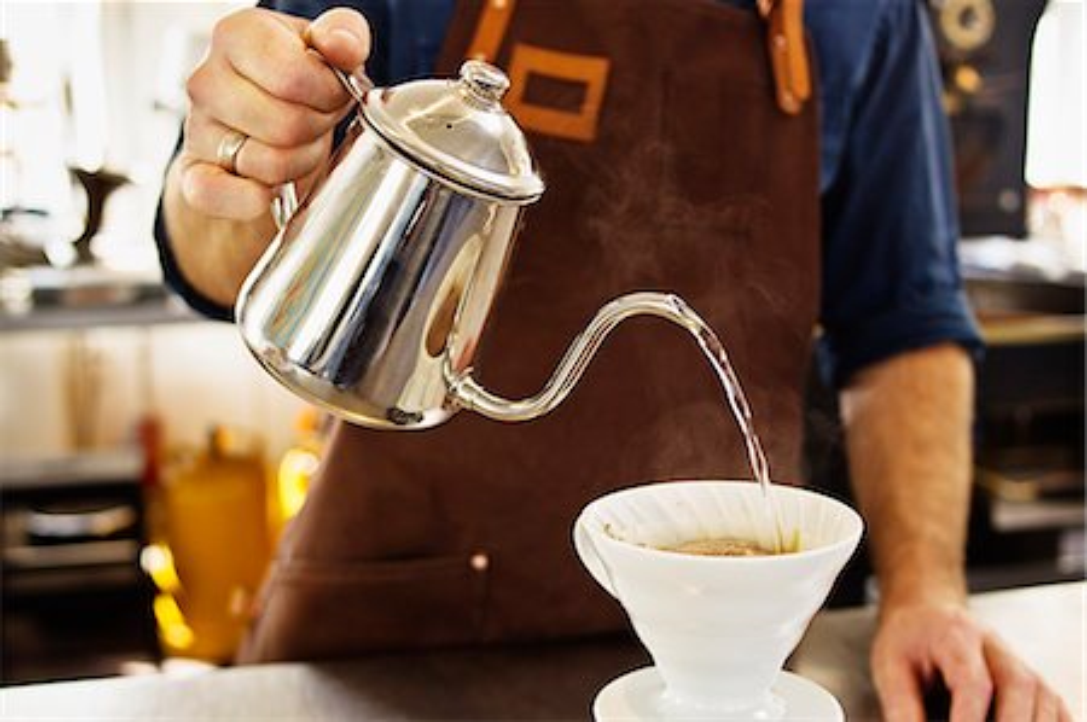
The real-world length of the kettle lid comes to approximately 8cm.
